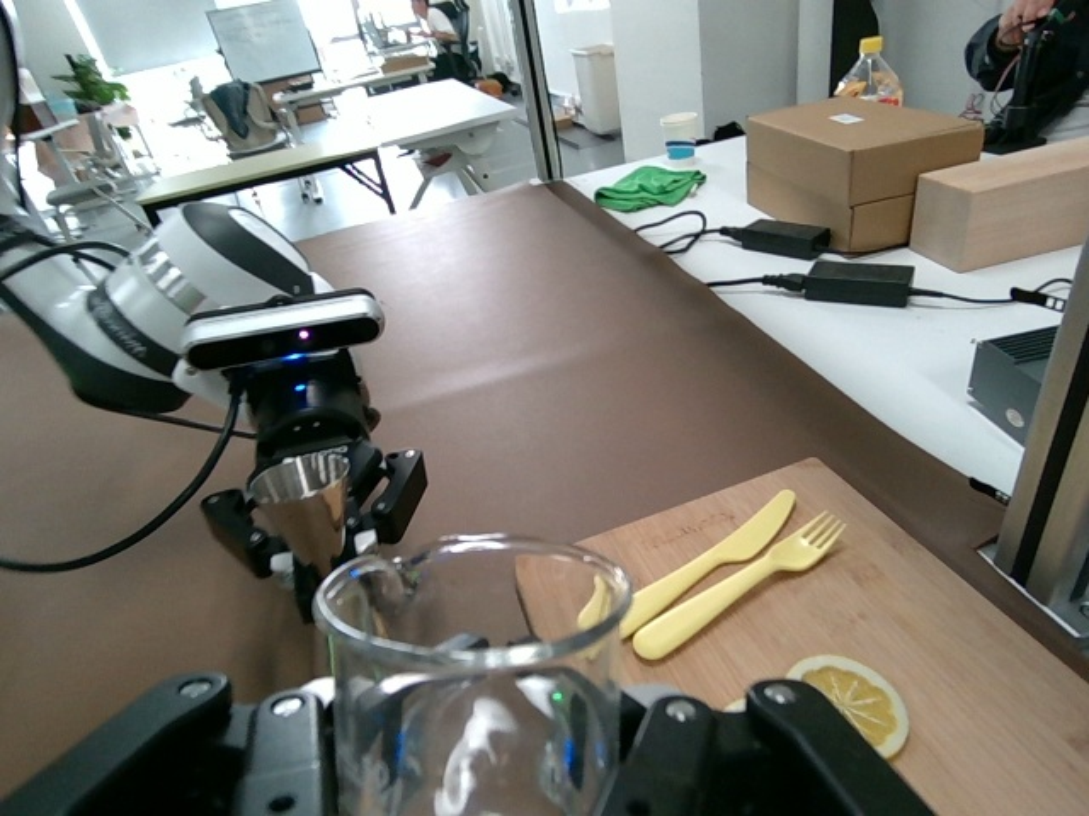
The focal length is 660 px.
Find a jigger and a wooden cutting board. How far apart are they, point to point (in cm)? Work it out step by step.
Jigger: pixel (300, 492), depth: about 33.1 cm
Wooden cutting board: pixel (996, 706), depth: about 32.1 cm
Offset across the image: about 36.1 cm
Depth offset = 33.1 - 32.1 = 1.0 cm
Distance = sqrt(offset across the image^2 + depth offset^2) = sqrt(36.1^2 + 1.0^2) = 36.1 cm
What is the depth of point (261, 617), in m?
0.48
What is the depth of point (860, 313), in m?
0.71
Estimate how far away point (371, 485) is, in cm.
36.6
